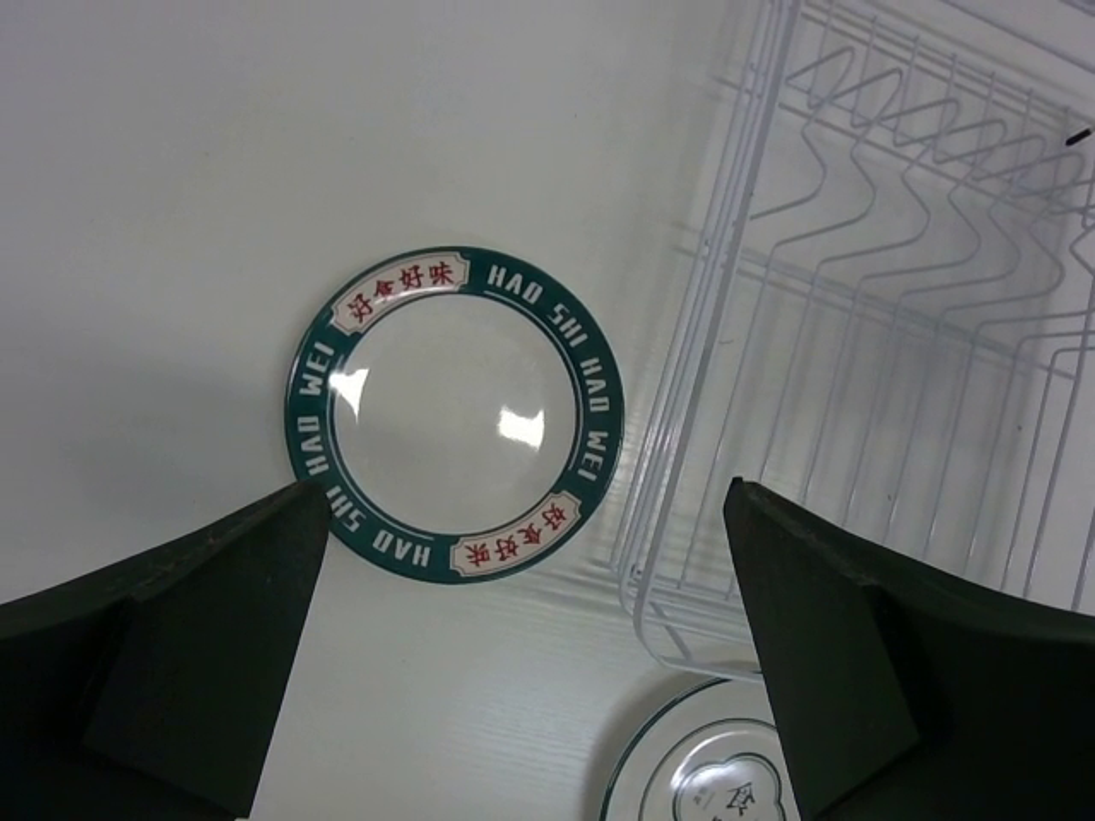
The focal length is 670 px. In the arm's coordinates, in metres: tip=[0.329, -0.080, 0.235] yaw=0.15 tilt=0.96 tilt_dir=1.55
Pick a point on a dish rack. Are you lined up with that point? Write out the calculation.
Dish rack: at (883, 341)
Going straight down, the gripper lands at: (446, 473)
Offset right in the image ≈ 0.277 m
Offset up in the image ≈ 0.080 m
Image right, in the arm's axes = (cos(yaw), sin(yaw)) = (cos(0.15), sin(0.15)) = (0.989, 0.149)
Image up, in the arm's axes = (-sin(yaw), cos(yaw)) = (-0.149, 0.989)
Move = offset right × image right + offset up × image up = 0.277 × (0.989, 0.149) + 0.080 × (-0.149, 0.989) = (0.262, 0.120) m
Target = tip + move = (0.329, -0.080) + (0.262, 0.120) = (0.591, 0.040) m
Distance to move = √(0.262² + 0.120²) = 0.288 m
Lined up (within 0.02 m)? 0.288 ≥ 0.02, so no
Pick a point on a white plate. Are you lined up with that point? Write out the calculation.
White plate: at (705, 760)
Going straight down, the gripper lands at: (446, 473)
Offset right in the image ≈ 0.154 m
Offset up in the image ≈ -0.174 m
Image right, in the arm's axes = (cos(yaw), sin(yaw)) = (cos(0.15), sin(0.15)) = (0.989, 0.149)
Image up, in the arm's axes = (-sin(yaw), cos(yaw)) = (-0.149, 0.989)
Move = offset right × image right + offset up × image up = 0.154 × (0.989, 0.149) + (-0.174) × (-0.149, 0.989) = (0.178, -0.149) m
Target = tip + move = (0.329, -0.080) + (0.178, -0.149) = (0.507, -0.229) m
Distance to move = √(0.178² + (-0.149)²) = 0.232 m
Lined up (within 0.02 m)? 0.232 ≥ 0.02, so no
